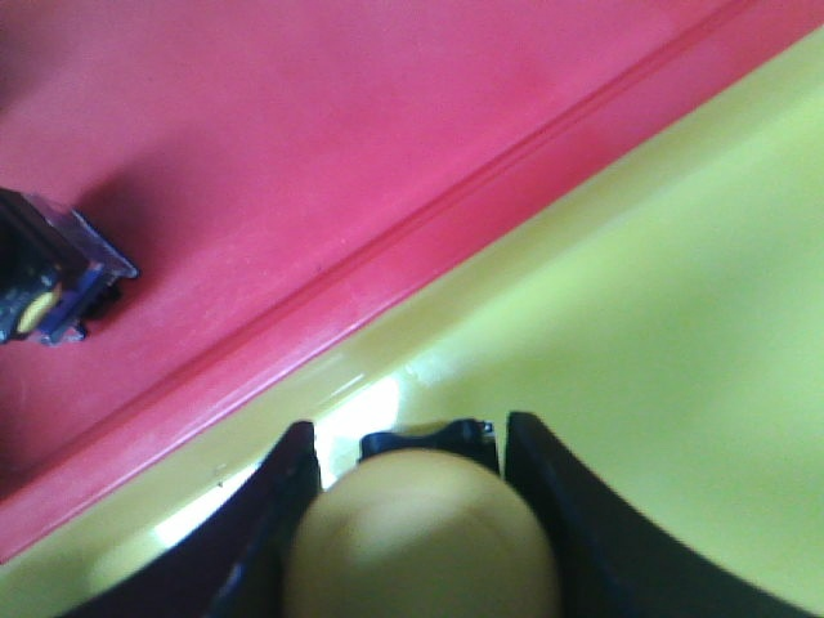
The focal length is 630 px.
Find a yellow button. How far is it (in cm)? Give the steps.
Pixel: (417, 536)
Edge pixels: (296, 533), (545, 533)
Span in pixels = 545 - 296 = 249 px
Physical span ~ 3.4 cm
Depth = focal length * physical span / span in pixels = 630 * 3.4 / 249 = 8.6 cm
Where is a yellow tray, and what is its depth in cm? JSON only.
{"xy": [670, 298], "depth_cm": 18.3}
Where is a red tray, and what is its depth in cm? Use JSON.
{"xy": [322, 128], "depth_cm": 20.2}
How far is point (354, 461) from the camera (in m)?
0.19
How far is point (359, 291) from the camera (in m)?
0.16
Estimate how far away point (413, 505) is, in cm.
8.8
